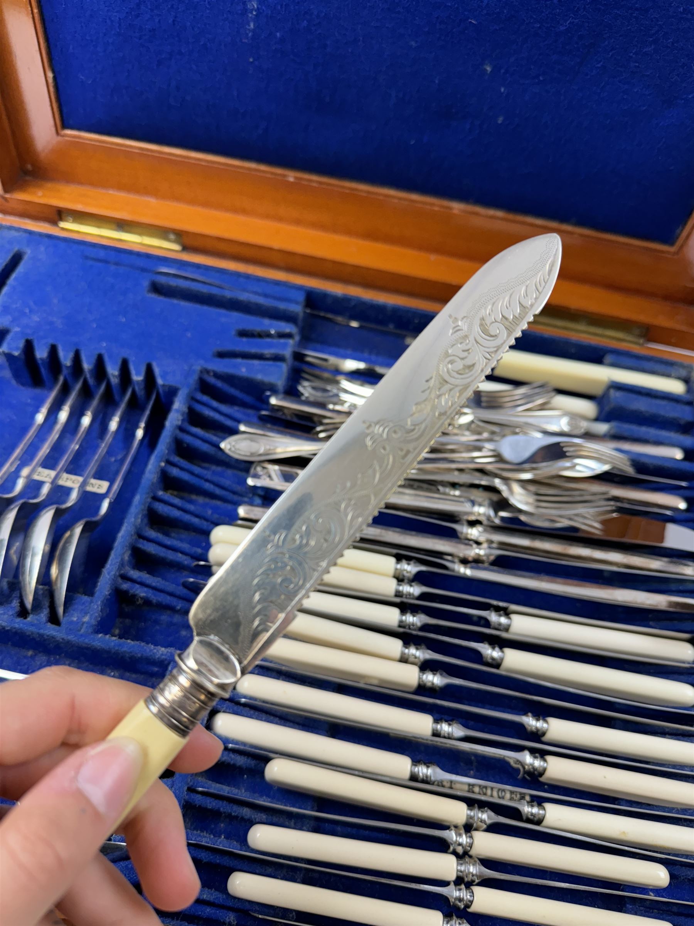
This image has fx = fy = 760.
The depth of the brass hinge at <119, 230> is 45.1 cm.
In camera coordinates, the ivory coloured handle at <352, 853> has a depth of 28.1 cm.
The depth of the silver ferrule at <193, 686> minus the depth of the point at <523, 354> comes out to -22.4 cm.
